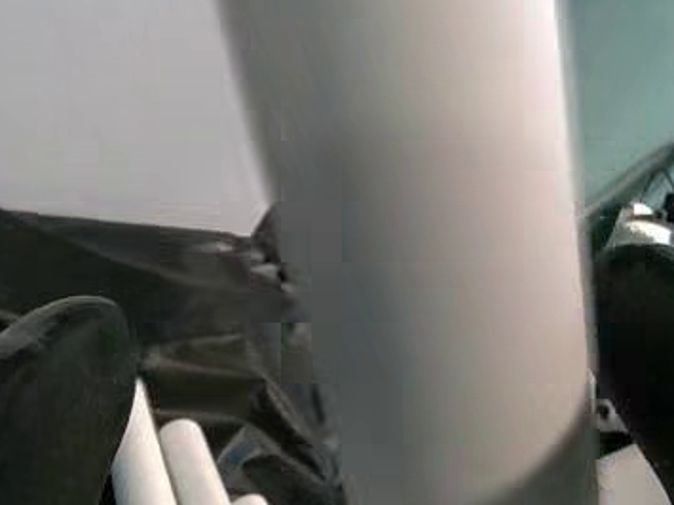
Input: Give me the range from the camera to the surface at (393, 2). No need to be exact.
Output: 67 millimetres
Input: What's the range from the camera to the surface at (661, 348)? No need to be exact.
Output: 85 millimetres
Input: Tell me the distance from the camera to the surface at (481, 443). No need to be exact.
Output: 82 millimetres
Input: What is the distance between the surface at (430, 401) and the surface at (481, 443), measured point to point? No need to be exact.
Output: 8 millimetres
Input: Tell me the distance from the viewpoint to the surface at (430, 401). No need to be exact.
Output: 80 millimetres
